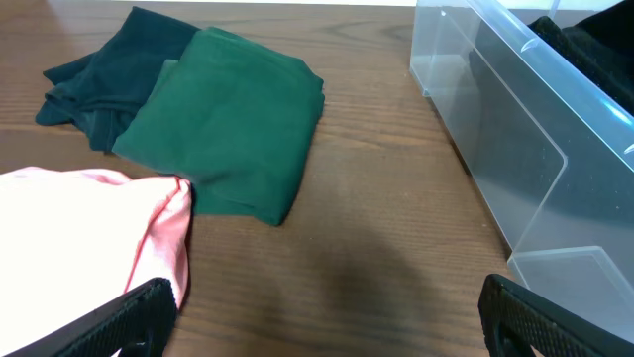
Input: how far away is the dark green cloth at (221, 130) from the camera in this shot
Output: I'd say 23.8 cm.
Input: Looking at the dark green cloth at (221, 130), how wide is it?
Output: It measures about 12.3 cm.
